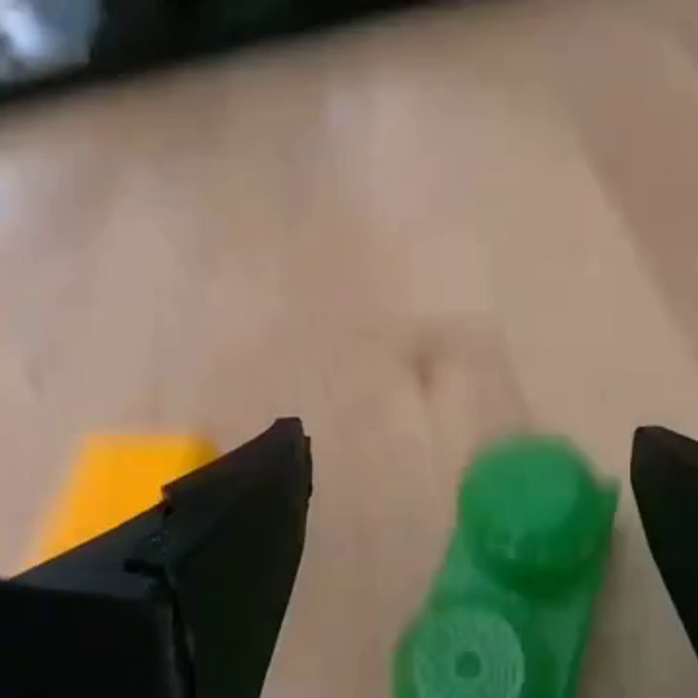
Compared with the fingertips, the small green block seen at [508, 574] sits off to the side by 0.6cm to the right.
The up/down move of the end effector in its own frame that lines it up with the small green block seen at [508, 574] is 1.9cm down.
